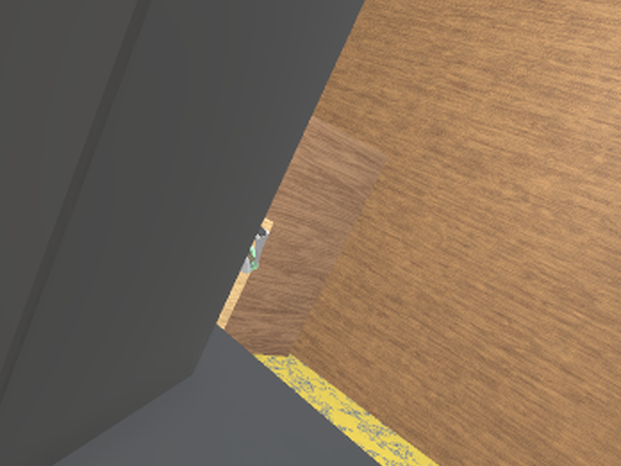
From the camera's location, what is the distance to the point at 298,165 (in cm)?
295.0

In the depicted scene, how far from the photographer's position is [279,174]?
82.3 cm

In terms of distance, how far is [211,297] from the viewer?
787 mm

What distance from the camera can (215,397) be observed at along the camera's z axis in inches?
33.36

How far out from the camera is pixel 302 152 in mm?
2933

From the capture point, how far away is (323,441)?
2.889 feet

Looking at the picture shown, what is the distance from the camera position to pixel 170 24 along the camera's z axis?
1.306 feet

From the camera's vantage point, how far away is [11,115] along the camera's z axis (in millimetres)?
378
